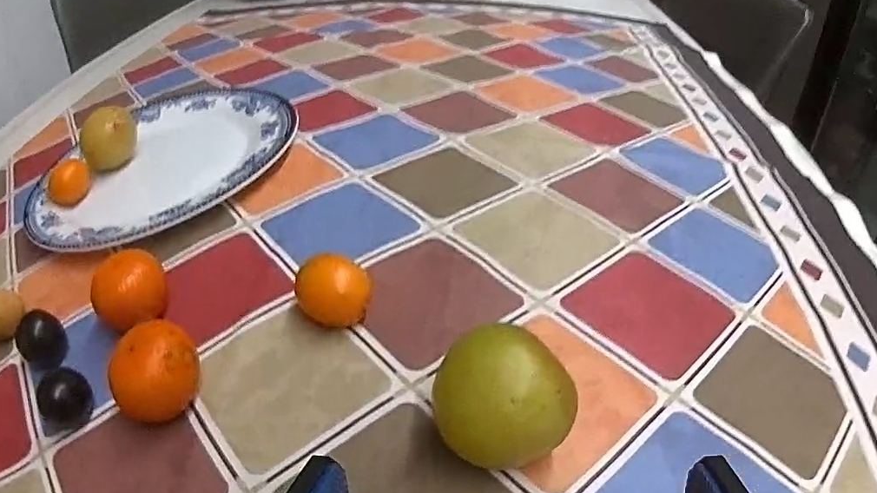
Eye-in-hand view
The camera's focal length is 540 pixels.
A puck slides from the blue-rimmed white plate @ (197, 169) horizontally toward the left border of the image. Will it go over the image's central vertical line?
No
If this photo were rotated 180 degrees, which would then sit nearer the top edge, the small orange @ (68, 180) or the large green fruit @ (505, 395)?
The large green fruit
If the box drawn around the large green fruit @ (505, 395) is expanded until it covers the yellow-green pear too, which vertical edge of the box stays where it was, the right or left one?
Right
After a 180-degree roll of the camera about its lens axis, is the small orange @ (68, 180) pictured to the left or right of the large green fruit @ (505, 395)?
Right
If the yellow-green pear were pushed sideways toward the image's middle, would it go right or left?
Right
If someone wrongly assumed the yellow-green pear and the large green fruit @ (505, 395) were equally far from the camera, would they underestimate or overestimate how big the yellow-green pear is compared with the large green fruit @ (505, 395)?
Underestimate
